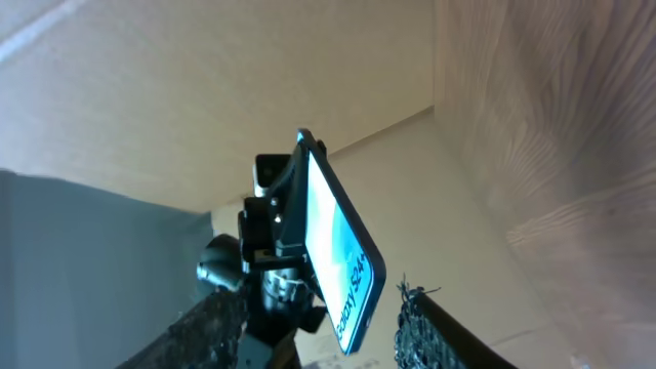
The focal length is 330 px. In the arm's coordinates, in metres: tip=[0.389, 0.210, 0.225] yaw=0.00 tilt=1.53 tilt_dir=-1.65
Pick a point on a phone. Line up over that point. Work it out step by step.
Phone: at (342, 250)
Where the gripper would land: right of the picture
Gap right in the picture ≈ 0.038 m, ignoring height (the point only appears left of the landing spot because of the viewpoint)
Gap up in the picture ≈ -0.093 m
Picture right, in the arm's axes = (cos(yaw), sin(yaw)) = (cos(0.00), sin(0.00)) = (1.000, 0.000)
Picture up, in the arm's axes = (-sin(yaw), cos(yaw)) = (0.000, 1.000)
Move = gap right × picture right + gap up × picture up = 0.038 × (1.000, 0.000) + (-0.093) × (0.000, 1.000) = (0.038, -0.093) m
Target = tip + move = (0.389, 0.210) + (0.038, -0.093) = (0.427, 0.117) m
Length of the move = √(0.038² + (-0.093)²) = 0.100 m
Lined up already (within 0.02 m)? 0.100 ≥ 0.02, so no
